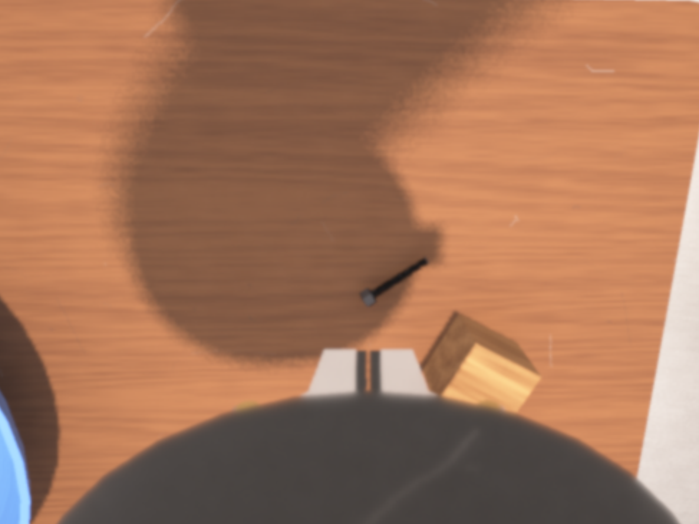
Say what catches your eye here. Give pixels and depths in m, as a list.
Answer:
- bolt [389,283]: 0.206 m
- cube [480,366]: 0.191 m

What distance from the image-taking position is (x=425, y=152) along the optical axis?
0.644ft

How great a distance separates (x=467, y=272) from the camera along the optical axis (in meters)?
0.210

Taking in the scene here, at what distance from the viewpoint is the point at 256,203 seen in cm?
20.1

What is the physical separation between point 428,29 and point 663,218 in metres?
0.116

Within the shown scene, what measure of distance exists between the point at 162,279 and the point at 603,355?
7.12 inches

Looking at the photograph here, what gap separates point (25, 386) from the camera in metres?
0.221

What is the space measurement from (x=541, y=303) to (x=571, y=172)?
0.053 metres

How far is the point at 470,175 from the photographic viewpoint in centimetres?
19.9

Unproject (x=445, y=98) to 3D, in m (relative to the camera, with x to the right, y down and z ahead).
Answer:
(0.034, -0.058, 0.191)

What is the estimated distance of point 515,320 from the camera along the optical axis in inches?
8.54

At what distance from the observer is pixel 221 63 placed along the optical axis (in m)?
0.186

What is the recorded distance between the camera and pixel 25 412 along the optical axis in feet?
0.737

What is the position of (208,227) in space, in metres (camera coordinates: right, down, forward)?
(-0.052, -0.013, 0.203)
